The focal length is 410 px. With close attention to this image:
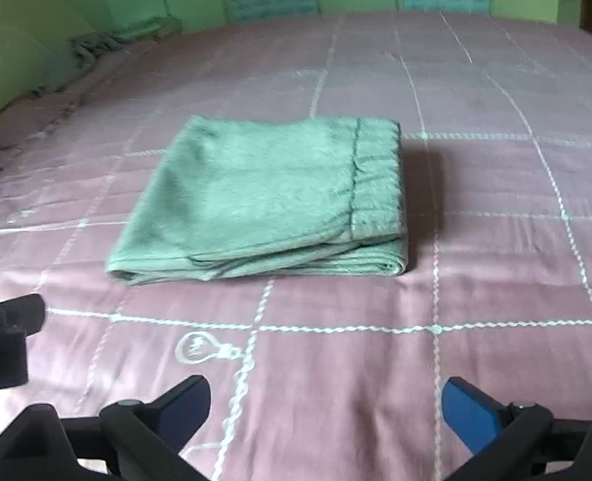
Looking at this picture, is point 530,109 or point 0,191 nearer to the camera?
point 530,109

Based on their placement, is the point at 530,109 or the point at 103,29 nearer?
the point at 530,109

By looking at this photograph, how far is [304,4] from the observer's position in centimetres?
163.8

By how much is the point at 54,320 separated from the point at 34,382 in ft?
0.262

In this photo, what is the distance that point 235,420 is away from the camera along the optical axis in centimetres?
26.5

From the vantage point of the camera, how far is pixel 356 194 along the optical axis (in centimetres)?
37.6

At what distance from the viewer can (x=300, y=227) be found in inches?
13.82

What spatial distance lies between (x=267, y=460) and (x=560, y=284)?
0.287m

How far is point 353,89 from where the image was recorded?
0.658 meters

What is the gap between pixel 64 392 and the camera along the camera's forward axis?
31.2 cm

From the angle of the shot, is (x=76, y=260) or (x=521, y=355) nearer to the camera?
(x=521, y=355)

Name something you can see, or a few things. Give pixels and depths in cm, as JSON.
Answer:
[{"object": "pants", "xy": [266, 198], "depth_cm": 41.6}]

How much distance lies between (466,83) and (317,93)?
261mm

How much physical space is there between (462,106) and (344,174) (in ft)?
0.958

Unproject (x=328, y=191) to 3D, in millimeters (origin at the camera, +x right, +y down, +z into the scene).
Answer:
(31, -48, 390)

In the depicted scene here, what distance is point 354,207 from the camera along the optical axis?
36.2cm

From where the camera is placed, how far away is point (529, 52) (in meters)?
0.760

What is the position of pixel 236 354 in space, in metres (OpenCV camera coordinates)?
(-0.048, 0.088, 0.308)
